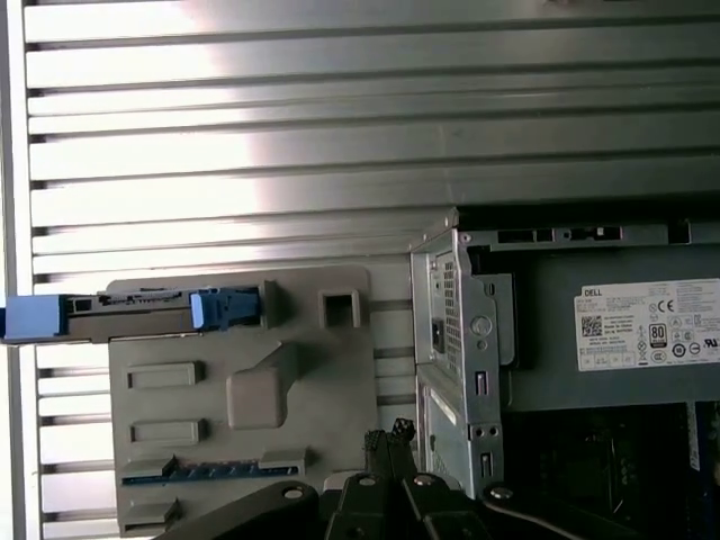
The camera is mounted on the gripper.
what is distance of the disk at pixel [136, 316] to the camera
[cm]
Around 22.0 cm.
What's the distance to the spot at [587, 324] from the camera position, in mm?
Around 221 mm.
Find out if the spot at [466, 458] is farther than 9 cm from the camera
Yes.
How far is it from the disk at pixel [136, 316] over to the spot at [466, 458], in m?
Around 0.175 m.
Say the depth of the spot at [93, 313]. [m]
Around 0.220 m.
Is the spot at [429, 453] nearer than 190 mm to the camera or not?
No.
